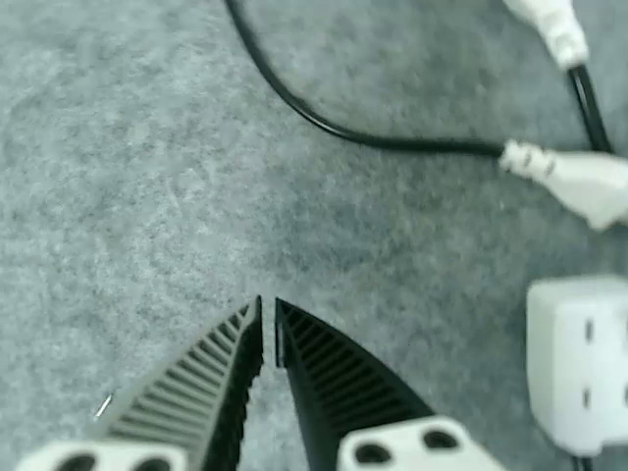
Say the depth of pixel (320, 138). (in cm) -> The depth is 11.7 centimetres.
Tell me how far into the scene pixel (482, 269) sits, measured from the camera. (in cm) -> That's 12.7 centimetres.
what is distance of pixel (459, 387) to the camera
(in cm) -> Maybe 13.7 centimetres.
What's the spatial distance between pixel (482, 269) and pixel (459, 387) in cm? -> That's roughly 3.8 centimetres.
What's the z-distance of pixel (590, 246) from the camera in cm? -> The camera is 12.4 centimetres from pixel (590, 246).
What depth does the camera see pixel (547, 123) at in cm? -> 11.5 centimetres, roughly.
